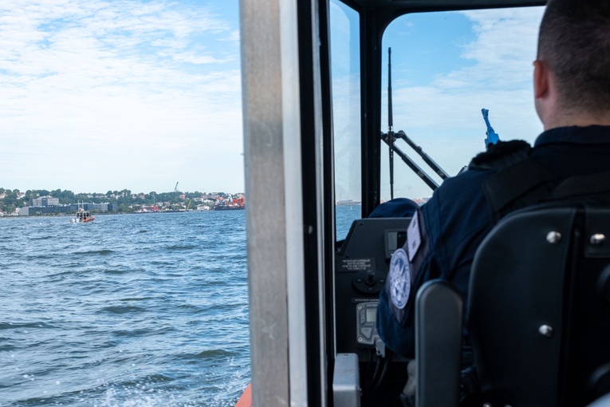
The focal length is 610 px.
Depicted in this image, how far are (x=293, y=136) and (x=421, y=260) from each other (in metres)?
0.40

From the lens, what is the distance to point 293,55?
1.20 meters

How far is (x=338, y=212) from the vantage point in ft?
10.8

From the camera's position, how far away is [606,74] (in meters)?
1.19

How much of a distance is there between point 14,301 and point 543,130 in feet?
70.8

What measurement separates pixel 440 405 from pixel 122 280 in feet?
77.6

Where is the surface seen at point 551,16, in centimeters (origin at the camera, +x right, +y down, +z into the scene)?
(49, -37, 125)

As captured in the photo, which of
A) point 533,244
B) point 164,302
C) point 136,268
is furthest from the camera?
point 136,268

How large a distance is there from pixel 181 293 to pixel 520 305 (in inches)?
731

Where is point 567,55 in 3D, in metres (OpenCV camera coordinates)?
(0.50, -0.28, 1.21)

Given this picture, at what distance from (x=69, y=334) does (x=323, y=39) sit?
1427 centimetres

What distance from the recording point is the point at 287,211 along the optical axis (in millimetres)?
1207

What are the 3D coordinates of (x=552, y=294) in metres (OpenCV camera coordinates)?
(0.43, 0.16, 1.09)

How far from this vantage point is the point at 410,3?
3.12 m

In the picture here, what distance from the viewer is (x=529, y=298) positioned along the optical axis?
112 cm

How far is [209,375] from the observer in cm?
1015

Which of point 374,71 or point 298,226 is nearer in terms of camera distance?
point 298,226

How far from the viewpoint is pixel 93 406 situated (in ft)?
30.1

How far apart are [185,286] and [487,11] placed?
18385 mm

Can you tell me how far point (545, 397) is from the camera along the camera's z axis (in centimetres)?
113

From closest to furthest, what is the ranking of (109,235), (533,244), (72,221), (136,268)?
1. (533,244)
2. (136,268)
3. (109,235)
4. (72,221)

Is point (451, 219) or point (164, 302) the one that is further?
point (164, 302)

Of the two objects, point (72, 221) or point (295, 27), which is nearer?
point (295, 27)
